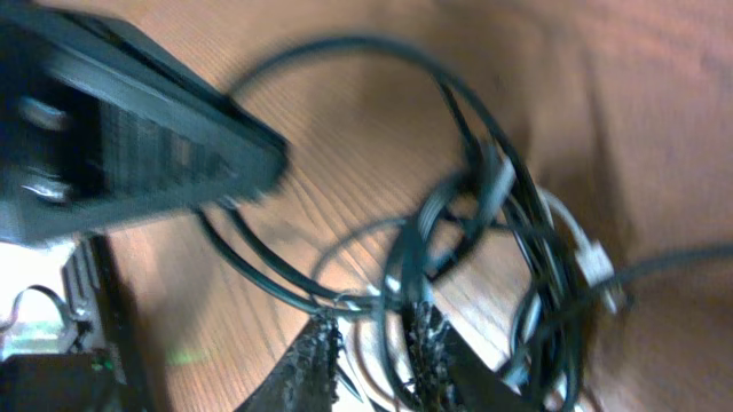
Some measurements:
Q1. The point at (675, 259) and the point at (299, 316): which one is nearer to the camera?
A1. the point at (675, 259)

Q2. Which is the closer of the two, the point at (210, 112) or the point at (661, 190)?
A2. the point at (210, 112)

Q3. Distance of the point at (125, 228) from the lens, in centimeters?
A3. approx. 43.2 centimeters

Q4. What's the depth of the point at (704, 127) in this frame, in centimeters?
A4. approx. 16.1 centimeters

